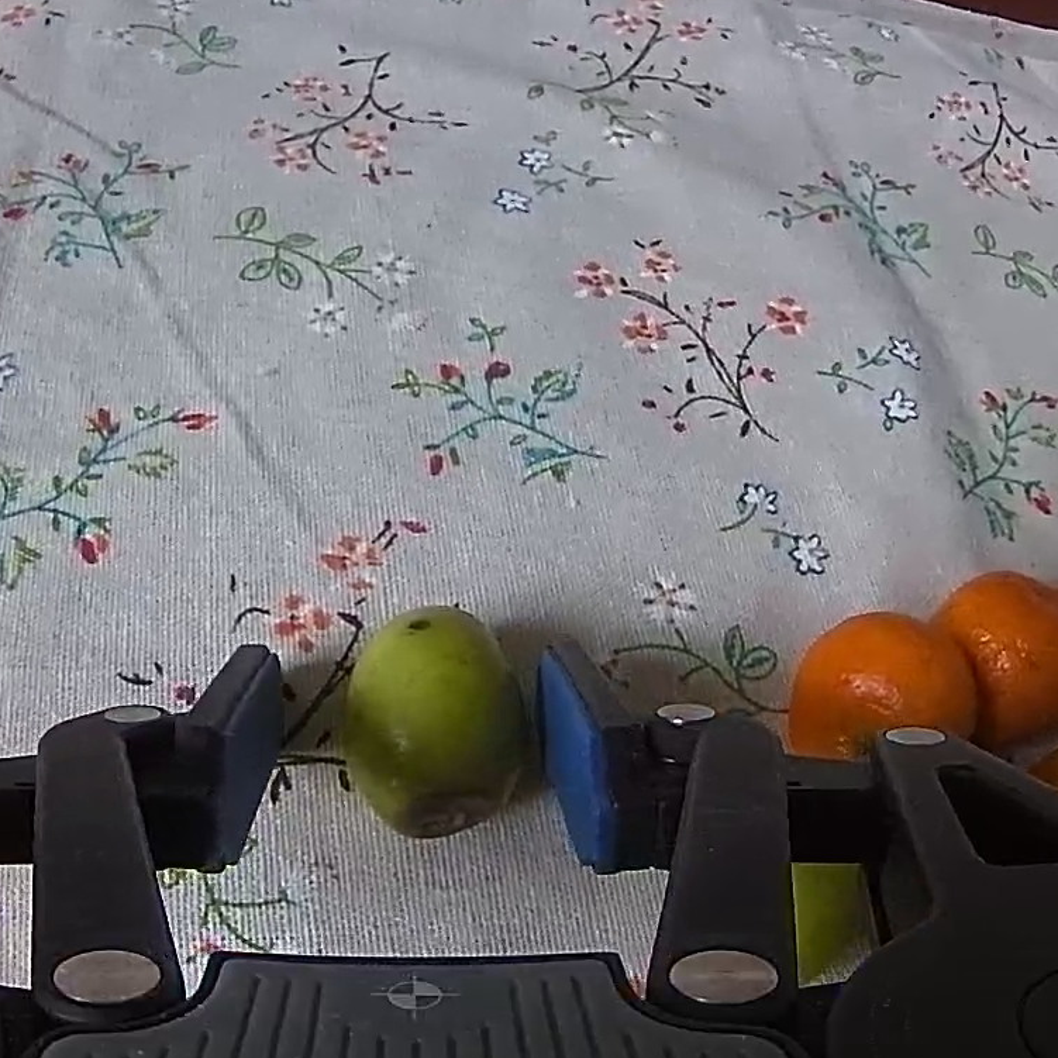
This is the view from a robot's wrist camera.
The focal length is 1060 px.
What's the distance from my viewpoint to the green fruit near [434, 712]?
14.7 cm.
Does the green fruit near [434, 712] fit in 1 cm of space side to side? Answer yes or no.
No.
